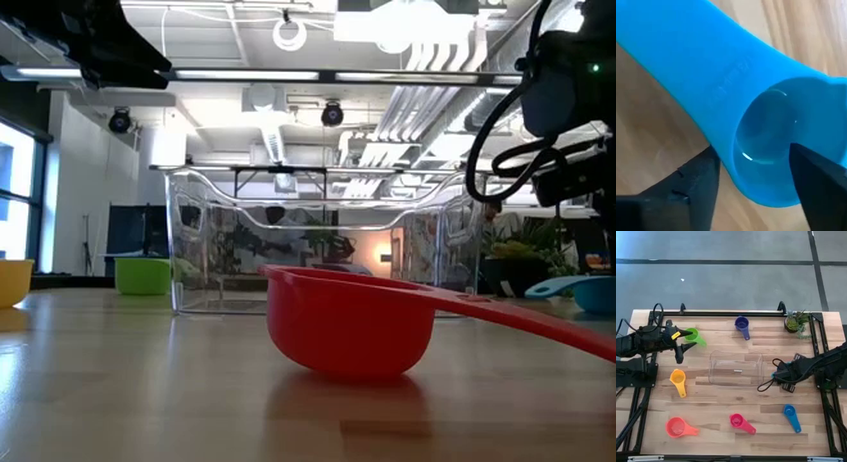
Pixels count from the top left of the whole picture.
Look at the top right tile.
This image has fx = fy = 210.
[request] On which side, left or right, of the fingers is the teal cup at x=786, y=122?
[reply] Aligning the TCP with the teal cup at x=786, y=122 requires a shift to the right.
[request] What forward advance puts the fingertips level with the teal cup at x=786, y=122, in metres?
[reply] Projected onto the approach axis, the distance from the fingertips to the teal cup at x=786, y=122 comes to 0.015 metres.
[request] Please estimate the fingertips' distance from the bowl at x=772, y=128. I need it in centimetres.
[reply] The separation between the fingertips and the bowl at x=772, y=128 measures 1.9 centimetres.
